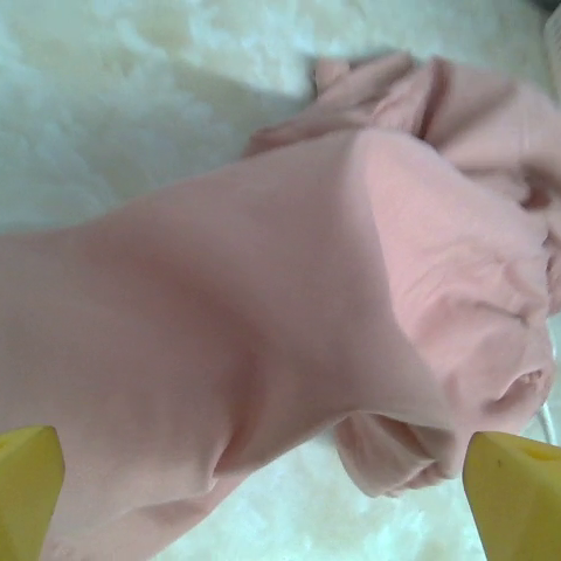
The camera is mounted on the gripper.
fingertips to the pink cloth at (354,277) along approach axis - 3.7 inches
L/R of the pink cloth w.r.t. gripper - right
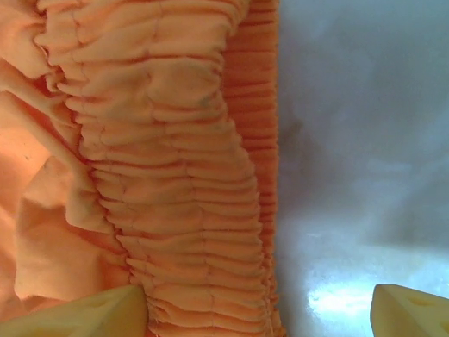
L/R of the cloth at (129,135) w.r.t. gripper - left
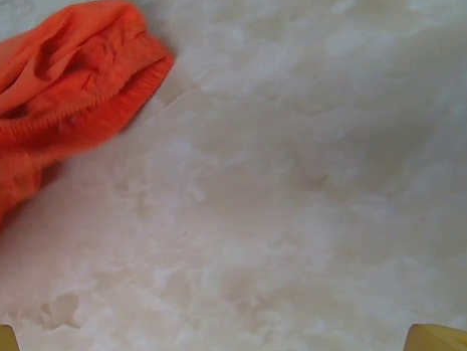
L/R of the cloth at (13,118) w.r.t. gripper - left
